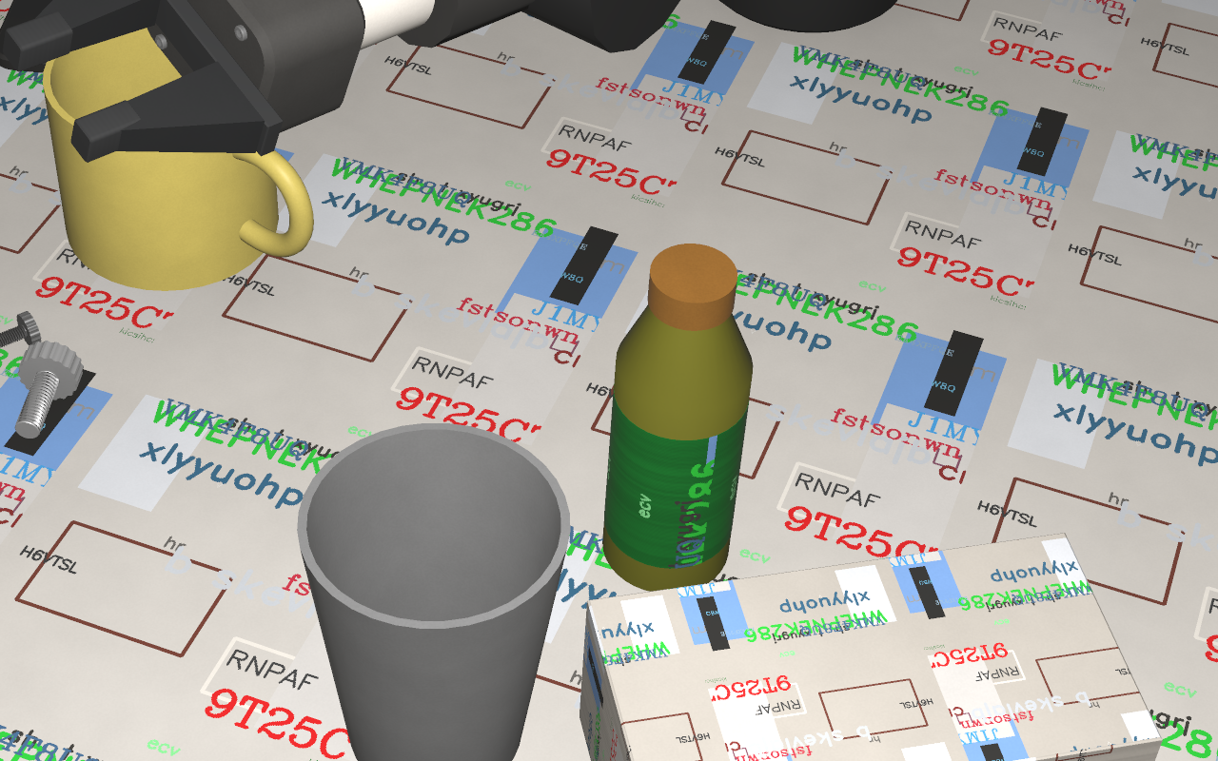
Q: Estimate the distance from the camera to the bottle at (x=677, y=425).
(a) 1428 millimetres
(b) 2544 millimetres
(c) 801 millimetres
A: (c)
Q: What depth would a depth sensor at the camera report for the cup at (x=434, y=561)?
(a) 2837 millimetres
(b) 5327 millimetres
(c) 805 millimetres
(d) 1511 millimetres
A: (c)
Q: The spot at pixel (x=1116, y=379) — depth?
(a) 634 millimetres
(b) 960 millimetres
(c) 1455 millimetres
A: (b)
